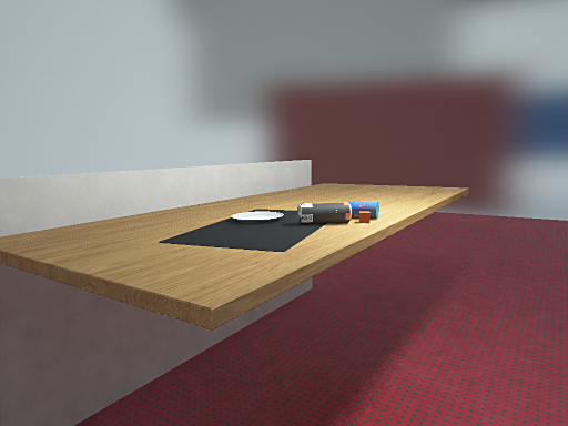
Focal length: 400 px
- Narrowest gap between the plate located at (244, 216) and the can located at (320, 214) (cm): 5.1
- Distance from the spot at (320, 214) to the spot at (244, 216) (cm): 24.7
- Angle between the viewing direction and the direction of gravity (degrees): 81
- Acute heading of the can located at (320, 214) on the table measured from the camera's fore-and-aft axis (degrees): 86
